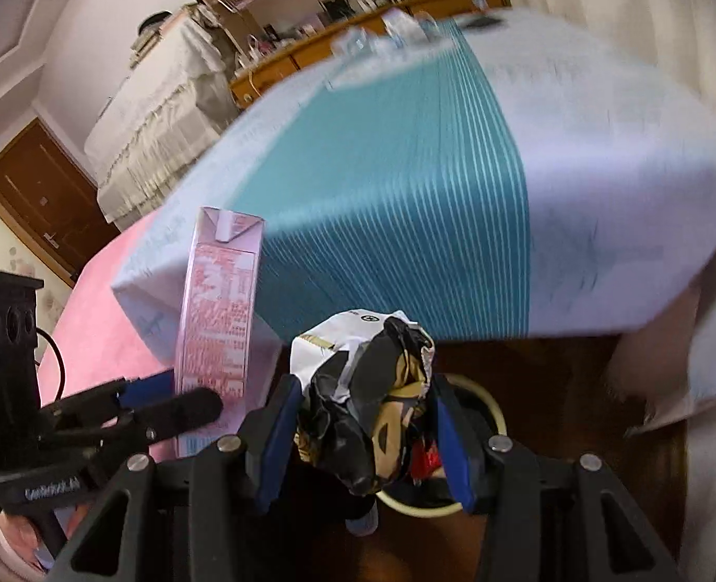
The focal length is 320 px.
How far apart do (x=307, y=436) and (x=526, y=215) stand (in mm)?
141

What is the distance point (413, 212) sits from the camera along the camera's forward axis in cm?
16.1

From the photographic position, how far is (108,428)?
9.6 centimetres

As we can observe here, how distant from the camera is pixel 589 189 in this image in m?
0.119

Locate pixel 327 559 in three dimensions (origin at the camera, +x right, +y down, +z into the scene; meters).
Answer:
(-0.080, 0.663, 0.583)

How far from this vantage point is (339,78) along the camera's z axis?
414mm

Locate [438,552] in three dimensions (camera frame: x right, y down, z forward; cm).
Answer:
(17.2, 56.9, 50.7)

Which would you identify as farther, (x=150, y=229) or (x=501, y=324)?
(x=150, y=229)

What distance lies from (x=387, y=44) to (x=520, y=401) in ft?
2.549

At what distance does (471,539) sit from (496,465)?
2.231 ft

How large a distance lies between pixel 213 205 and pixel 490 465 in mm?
317

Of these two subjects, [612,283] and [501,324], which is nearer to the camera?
[612,283]

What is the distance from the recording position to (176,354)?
0.140m

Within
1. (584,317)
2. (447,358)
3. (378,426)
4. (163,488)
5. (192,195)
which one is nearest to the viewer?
(163,488)

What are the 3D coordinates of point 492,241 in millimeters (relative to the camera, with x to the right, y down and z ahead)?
(72, -27, 159)

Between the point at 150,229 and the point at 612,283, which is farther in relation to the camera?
the point at 150,229

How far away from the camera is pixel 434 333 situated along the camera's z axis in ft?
0.804

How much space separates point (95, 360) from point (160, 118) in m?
1.319

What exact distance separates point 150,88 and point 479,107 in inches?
71.91

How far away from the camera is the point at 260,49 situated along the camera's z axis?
1171 mm

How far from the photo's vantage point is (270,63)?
3.385 ft

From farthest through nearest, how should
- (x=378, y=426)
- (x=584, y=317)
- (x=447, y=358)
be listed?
(x=447, y=358) > (x=584, y=317) > (x=378, y=426)

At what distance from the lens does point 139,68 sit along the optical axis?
1.140 m
